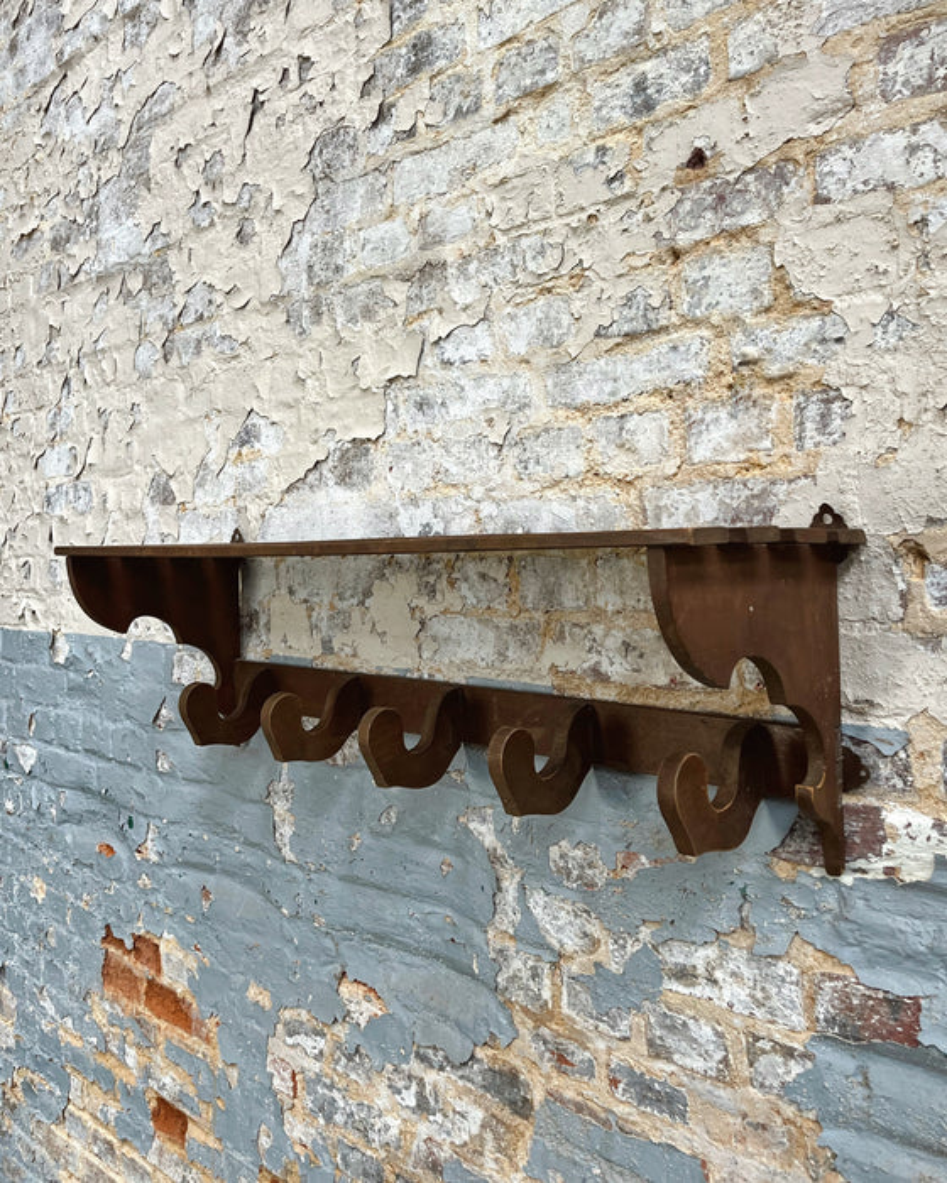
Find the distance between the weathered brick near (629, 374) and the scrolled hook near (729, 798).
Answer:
Roughly 1.6 feet.
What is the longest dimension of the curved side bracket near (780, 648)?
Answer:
Roughly 1.1 feet.
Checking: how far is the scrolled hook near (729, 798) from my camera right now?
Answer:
Roughly 5.1 feet.
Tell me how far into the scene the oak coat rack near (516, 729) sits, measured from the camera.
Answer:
Roughly 5.4 feet.
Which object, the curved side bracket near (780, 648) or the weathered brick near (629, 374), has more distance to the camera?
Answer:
The weathered brick.
